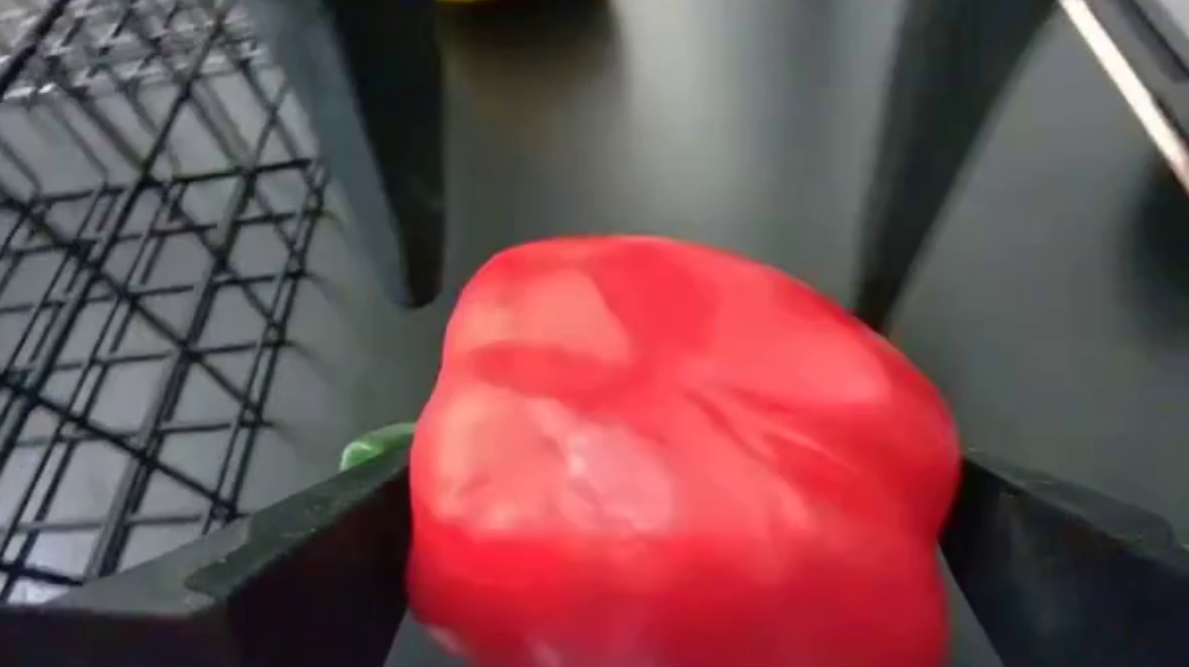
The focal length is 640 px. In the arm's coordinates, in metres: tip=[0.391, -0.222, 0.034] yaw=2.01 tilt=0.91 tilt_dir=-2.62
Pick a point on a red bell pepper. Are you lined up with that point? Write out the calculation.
Red bell pepper: pixel (684, 458)
Spot straight below the gripper: (684, 464)
Gap right in the picture ≈ 0.001 m
Gap up in the picture ≈ -0.013 m
Picture right, in the arm's axes = (cos(yaw), sin(yaw)) = (cos(2.01), sin(2.01)) = (-0.425, 0.905)
Picture up, in the arm's axes = (-sin(yaw), cos(yaw)) = (-0.905, -0.425)
Move = gap right × picture right + gap up × picture up = 0.001 × (-0.425, 0.905) + (-0.013) × (-0.905, -0.425) = (0.011, 0.006) m
Target = tip + move = (0.391, -0.222) + (0.011, 0.006) = (0.402, -0.216) m
Length of the move = √(0.011² + 0.006²) = 0.013 m
Lined up (within 0.02 m)? 0.013 < 0.02, so yes
